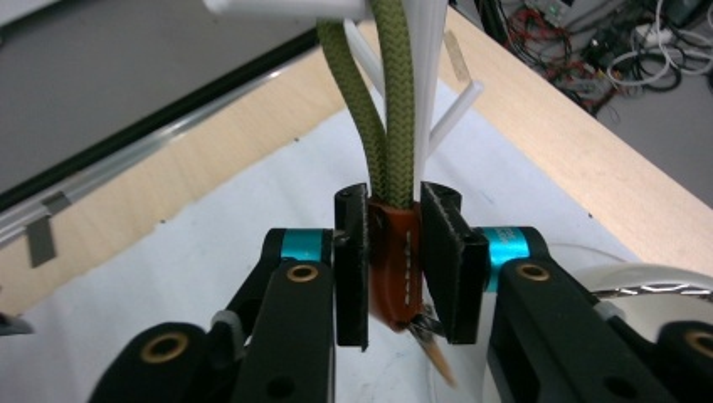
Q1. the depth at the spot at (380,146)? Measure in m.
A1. 0.101m.

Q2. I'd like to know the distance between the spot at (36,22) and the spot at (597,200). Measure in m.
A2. 1.845m.

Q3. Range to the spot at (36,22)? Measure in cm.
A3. 133.7cm.

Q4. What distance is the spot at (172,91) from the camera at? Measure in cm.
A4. 115.2cm.

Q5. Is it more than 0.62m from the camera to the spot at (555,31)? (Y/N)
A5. Y.

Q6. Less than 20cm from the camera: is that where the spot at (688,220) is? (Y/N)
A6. N.

